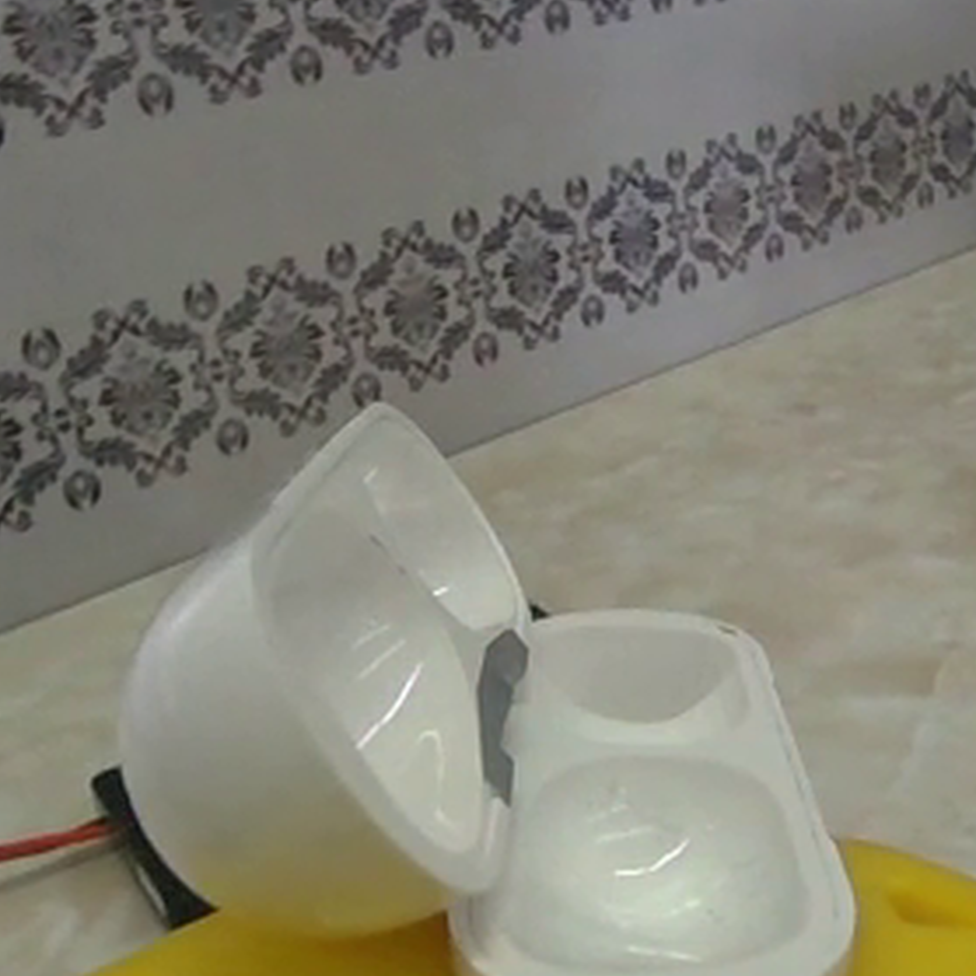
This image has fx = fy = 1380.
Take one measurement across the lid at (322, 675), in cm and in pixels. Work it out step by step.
Actual size: about 2.1 cm
Edges: (209, 556), (498, 861)
Size in the image = sqrt((498 - 209)^2 + (861 - 556)^2) = 420 px
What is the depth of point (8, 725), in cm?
44.1
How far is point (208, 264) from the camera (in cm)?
51.5
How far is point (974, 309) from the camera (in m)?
0.717
